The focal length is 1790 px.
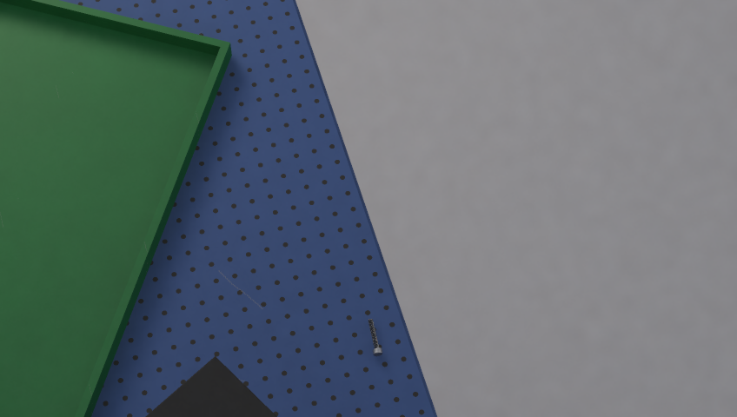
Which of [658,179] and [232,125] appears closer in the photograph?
[232,125]

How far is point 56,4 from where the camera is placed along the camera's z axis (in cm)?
113.6

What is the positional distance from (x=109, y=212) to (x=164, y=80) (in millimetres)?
98

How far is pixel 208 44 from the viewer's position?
44.19 inches

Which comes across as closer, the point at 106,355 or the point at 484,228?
the point at 106,355

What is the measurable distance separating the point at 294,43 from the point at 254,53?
0.03m

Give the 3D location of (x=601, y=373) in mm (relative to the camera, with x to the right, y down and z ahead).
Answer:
(243, 172, 1863)

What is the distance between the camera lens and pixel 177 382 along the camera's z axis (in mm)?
1030

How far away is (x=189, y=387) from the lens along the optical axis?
2.745 feet

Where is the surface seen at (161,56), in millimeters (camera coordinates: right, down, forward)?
(-131, -96, 1131)

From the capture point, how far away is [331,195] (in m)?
1.09

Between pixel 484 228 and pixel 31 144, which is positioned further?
pixel 484 228

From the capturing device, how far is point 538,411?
1.84 metres

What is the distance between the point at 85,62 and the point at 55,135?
5.5 centimetres

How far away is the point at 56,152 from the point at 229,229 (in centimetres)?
12.0

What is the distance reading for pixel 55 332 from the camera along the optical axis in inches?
41.00

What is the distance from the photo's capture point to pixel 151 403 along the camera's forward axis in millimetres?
1024
